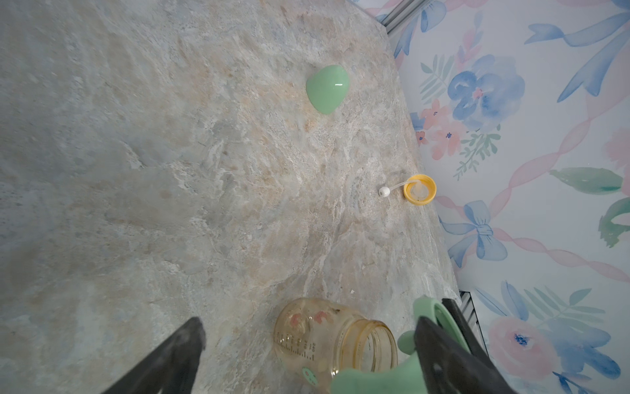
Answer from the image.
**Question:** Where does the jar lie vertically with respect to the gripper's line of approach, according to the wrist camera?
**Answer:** 8.3 centimetres down

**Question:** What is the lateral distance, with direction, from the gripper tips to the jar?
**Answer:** 1.3 centimetres to the right

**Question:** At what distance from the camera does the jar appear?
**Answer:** ~17.4 centimetres

